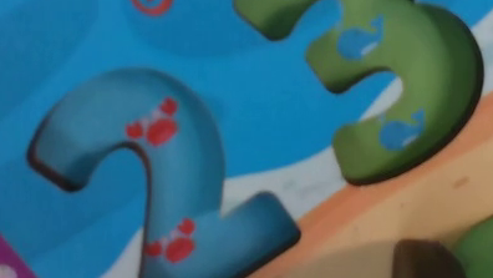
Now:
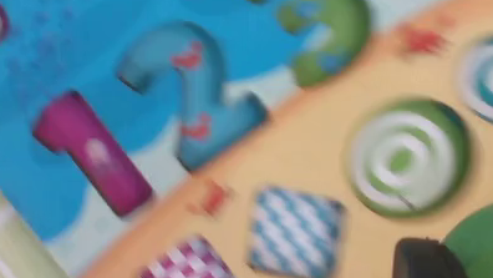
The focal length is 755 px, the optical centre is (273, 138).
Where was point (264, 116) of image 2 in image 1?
[288, 231]
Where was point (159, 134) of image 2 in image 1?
[108, 260]
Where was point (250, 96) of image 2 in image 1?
[268, 196]
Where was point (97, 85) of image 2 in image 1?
out of view
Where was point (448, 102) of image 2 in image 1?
out of view
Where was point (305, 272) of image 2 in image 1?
out of view
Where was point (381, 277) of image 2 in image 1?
out of view
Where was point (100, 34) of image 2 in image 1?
out of view
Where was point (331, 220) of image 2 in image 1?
out of view
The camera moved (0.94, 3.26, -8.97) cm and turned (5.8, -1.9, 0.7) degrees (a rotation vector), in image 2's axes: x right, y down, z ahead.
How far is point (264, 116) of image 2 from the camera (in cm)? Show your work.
Match in image 1: (288, 231)
Lens distortion: small
Without the rotation = (288, 231) rotated by (-5.8, 1.9, -0.7) degrees = (315, 310)
Shift in y = 310 − 116 = 194 px
Pixels from centre = 310 − 138 = 172 px
Depth = (focal length × move down − pixels from centre × move ahead) ÷ shift = (755 × 3.26 − 172 × (-8.97)) ÷ 194 = (2461.3 − (-1542.84)) ÷ 194 = 4004.14 ÷ 194 = 20.6 cm
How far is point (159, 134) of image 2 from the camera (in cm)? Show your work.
Match in image 1: (108, 260)
Lens distortion: small
Without the rotation = (108, 260) rotated by (-5.8, 1.9, -0.7) degrees = (133, 341)
Shift in y = 341 − 134 = 207 px
Pixels from centre = 341 − 138 = 203 px
Depth = (focal length × move down − pixels from centre × move ahead) ÷ shift = (755 × 3.26 − 203 × (-8.97)) ÷ 207 = (2461.3 − (-1820.91)) ÷ 207 = 4282.21 ÷ 207 = 20.7 cm
